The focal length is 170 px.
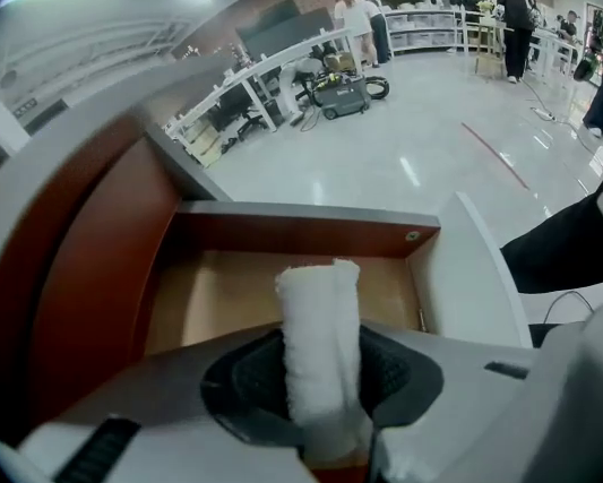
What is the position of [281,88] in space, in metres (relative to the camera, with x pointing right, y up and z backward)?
(-0.280, 1.826, -1.614)

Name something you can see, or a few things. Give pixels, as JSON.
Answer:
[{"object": "white nubbly cloth roll", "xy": [319, 334]}, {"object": "open wooden drawer", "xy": [217, 300]}]

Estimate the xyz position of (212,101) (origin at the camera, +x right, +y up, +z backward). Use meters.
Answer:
(-1.074, 1.607, -1.517)

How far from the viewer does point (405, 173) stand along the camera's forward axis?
82.3 centimetres

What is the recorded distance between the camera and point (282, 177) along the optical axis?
1338 mm

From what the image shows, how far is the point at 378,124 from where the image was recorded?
1125 mm

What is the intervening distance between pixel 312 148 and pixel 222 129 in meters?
3.142

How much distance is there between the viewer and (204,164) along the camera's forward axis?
7.914 ft

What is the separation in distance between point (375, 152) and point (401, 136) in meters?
0.251

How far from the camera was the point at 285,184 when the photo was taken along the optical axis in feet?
4.145

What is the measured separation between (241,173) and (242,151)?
23.72 inches

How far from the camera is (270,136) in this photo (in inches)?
74.15

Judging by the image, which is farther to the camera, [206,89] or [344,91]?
[206,89]

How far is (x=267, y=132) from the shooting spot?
200.2cm

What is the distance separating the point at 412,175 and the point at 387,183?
0.495 feet

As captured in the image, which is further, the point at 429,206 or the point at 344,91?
the point at 344,91

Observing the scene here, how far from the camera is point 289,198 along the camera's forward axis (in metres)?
1.171

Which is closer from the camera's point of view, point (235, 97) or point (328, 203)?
point (328, 203)
